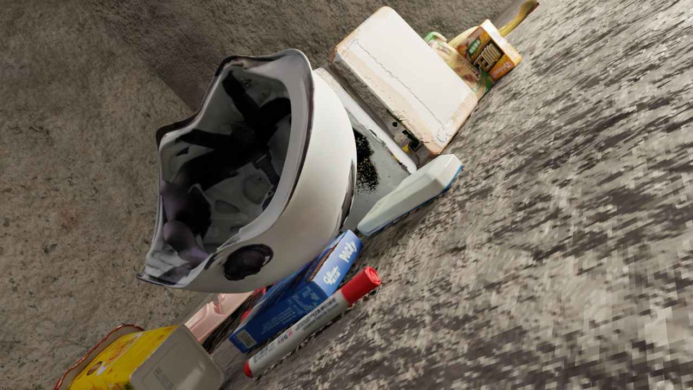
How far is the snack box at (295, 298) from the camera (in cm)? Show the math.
Opposite edges: (231, 343), (362, 244)
Physical size ≈ 16.7 cm
Size in the image = √((362 - 231)² + (343 - 244)²) = 164 px
Focal length ≈ 500 px
Distance from the camera = focal length · physical size / size in the image = 500 · 16.7 / 164 = 50.9 cm
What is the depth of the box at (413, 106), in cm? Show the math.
Opposite edges: (349, 215), (477, 103)
Physical size ≈ 20.9 cm
Size in the image = √((477 - 349)² + (215 - 103)²) = 170 px
Distance from the camera = focal length · physical size / size in the image = 500 · 20.9 / 170 = 61.5 cm
